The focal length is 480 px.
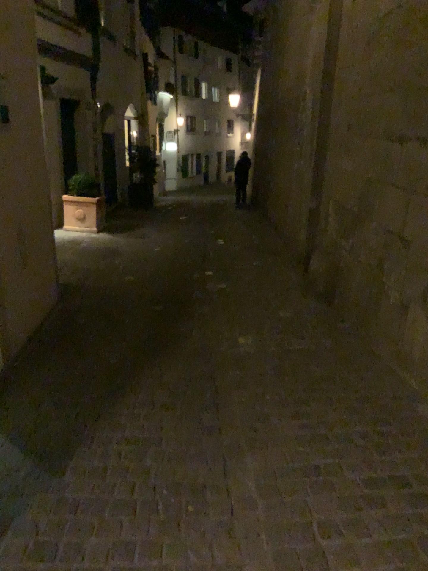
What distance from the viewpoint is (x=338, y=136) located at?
4.39m

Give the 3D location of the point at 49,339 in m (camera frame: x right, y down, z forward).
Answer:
(-1.17, 0.43, 3.39)

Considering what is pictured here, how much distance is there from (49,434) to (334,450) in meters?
1.38

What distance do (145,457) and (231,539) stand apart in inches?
23.3

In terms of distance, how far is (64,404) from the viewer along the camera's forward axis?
2.59 metres

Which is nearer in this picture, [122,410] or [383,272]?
[122,410]

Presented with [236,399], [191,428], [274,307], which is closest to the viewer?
[191,428]

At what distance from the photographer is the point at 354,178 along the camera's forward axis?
12.9 feet

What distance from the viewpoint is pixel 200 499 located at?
1961 mm

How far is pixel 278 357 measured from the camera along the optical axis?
10.8ft

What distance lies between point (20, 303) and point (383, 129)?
2.73 metres

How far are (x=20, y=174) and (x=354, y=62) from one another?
286cm

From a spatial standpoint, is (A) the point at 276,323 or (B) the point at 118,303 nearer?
(A) the point at 276,323

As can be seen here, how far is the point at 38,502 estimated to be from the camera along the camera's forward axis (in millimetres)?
1891

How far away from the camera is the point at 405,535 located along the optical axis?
1.79 metres

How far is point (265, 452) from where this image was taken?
7.41ft

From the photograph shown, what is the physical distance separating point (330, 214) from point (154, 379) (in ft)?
7.73

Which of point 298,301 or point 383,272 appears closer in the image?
point 383,272

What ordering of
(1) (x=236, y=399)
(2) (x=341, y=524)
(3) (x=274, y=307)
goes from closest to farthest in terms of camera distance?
(2) (x=341, y=524)
(1) (x=236, y=399)
(3) (x=274, y=307)

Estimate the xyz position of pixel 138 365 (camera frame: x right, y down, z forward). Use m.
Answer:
(-0.49, 0.56, 3.09)

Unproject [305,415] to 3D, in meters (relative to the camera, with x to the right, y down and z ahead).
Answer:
(0.50, 0.73, 2.57)

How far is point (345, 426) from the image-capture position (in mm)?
2463

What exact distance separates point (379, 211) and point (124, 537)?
8.57ft
